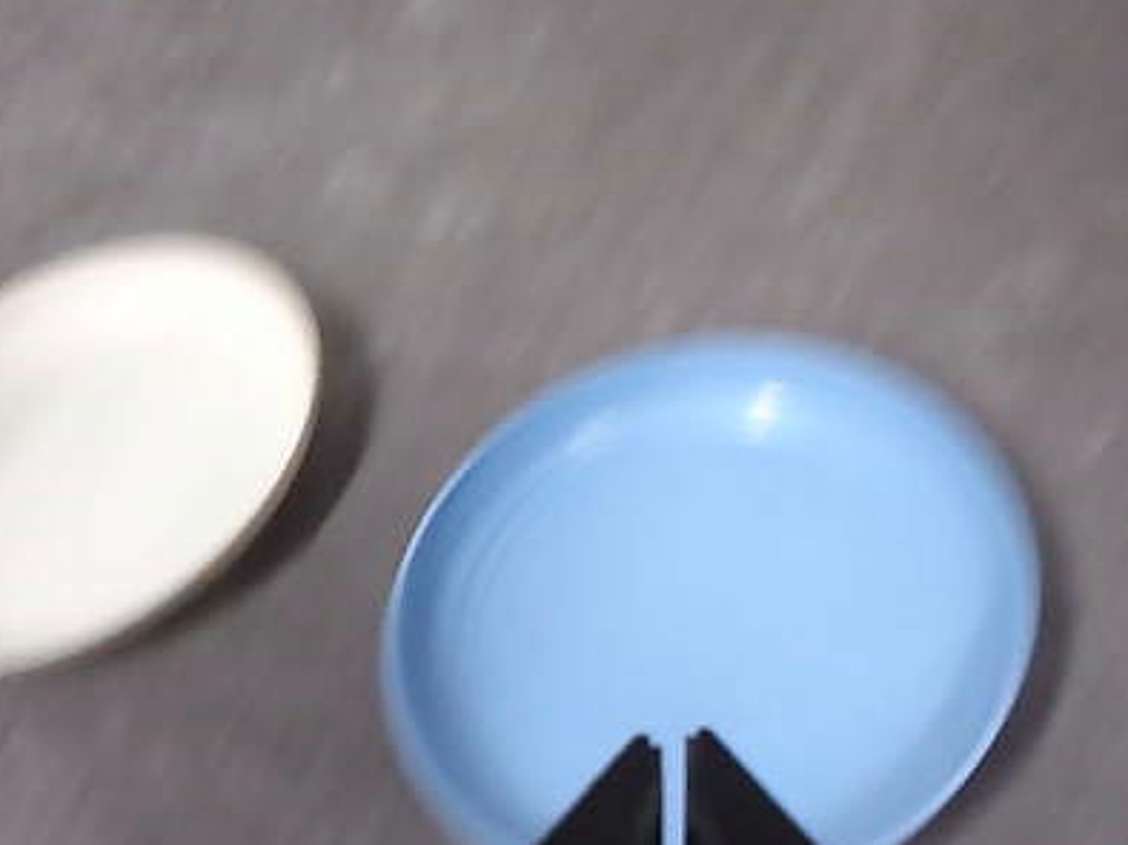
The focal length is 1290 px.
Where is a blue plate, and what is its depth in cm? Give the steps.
Location: (748, 539)
Endpoints: (384, 680), (1036, 553)
Size in the image = sqrt((1036 - 384)^2 + (680 - 553)^2) = 664 px
True size: about 20.1 cm
Distance from the camera = focal length * true size / size in the image = 1290 * 20.1 / 664 = 39.0 cm
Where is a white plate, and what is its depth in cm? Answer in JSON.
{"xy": [81, 448], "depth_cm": 51.0}
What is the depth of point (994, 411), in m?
0.442
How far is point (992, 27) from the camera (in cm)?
55.4
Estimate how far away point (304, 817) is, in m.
0.406
